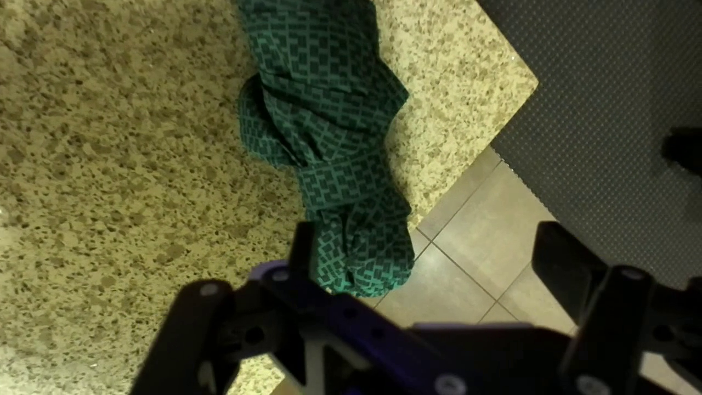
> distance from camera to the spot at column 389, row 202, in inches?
8.8 inches or so.
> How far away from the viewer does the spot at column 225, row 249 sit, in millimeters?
Close to 260 millimeters.
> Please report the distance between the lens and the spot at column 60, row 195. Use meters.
Roughly 0.230 meters from the viewpoint.
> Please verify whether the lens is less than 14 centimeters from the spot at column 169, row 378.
yep
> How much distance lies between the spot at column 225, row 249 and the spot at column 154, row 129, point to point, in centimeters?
Looks like 8.4 centimeters.
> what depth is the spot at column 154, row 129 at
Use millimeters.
The camera is 235 millimeters from the spot at column 154, row 129.
